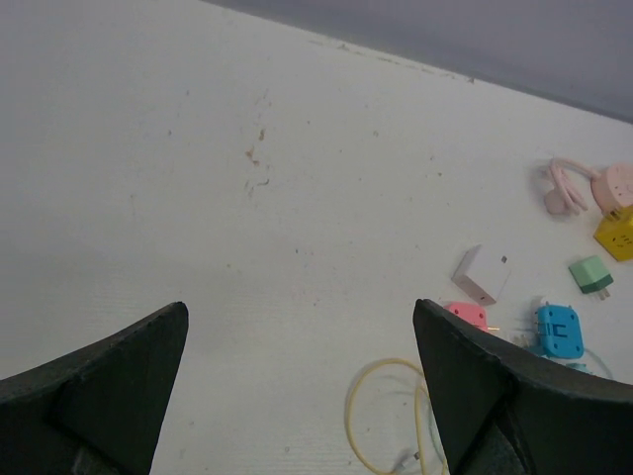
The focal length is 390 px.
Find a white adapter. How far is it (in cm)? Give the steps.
Pixel: (482, 272)
Edge pixels: (470, 297), (494, 249)
Size in pixels = √((494 - 470)² + (297 - 249)²) = 54 px
Actual size ≈ 7.0 cm
Distance from the camera = focal length × actual size / size in pixels = 390 × 7.0 / 54 = 50.6 cm
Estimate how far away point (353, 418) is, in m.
0.39
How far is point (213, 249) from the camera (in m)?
0.41
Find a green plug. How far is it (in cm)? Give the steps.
Pixel: (591, 276)
Edge pixels: (582, 259), (604, 298)
Size in pixels = √((604 - 582)² + (298 - 259)²) = 45 px
Actual size ≈ 6.5 cm
Distance from the camera = focal length × actual size / size in pixels = 390 × 6.5 / 45 = 56.3 cm
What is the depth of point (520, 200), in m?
0.58
